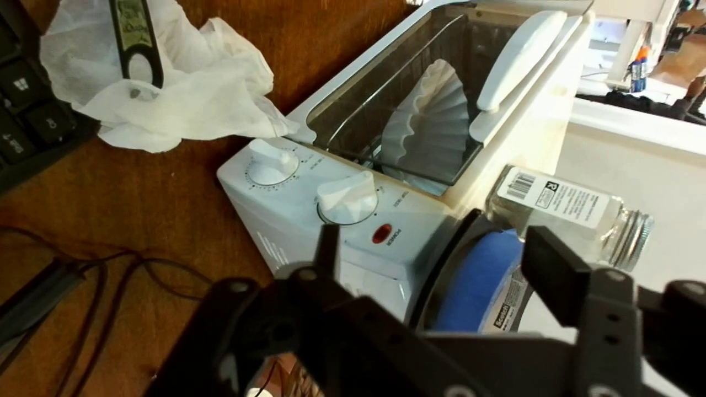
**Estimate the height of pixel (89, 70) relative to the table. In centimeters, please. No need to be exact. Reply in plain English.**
It's 3 centimeters up.

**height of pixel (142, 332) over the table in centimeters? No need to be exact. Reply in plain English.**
It's 0 centimeters up.

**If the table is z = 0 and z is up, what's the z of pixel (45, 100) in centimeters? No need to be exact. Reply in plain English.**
Its height is 2 centimeters.

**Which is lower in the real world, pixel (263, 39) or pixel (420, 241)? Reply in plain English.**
Pixel (263, 39) is lower.

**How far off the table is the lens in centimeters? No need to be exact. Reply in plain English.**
The camera is at 28 centimeters.

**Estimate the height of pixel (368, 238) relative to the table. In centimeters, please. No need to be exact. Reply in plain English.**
Its height is 16 centimeters.

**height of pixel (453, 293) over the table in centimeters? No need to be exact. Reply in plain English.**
It's 22 centimeters up.

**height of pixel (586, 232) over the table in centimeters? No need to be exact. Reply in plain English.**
It's 27 centimeters up.

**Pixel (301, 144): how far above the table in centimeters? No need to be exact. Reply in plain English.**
Its height is 6 centimeters.

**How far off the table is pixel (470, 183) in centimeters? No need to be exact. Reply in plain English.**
It's 19 centimeters up.

